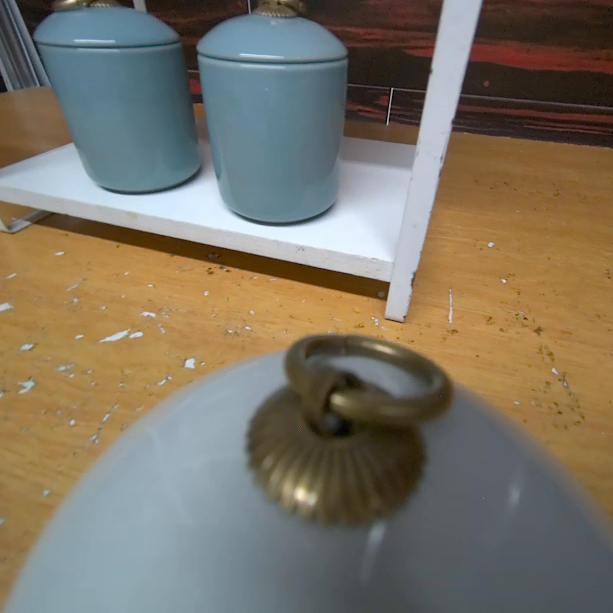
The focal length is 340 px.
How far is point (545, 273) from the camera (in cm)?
22.9
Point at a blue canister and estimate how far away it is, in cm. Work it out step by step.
Pixel: (112, 52)
Endpoints: (63, 113), (186, 68)
Apparent size = √((186 − 63)² + (113 − 68)²) = 131 px
Actual size ≈ 7.5 cm
Distance = focal length × actual size ÷ apparent size = 340 × 7.5 ÷ 131 = 19.5 cm
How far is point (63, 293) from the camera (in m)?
0.20
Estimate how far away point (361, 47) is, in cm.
50.7
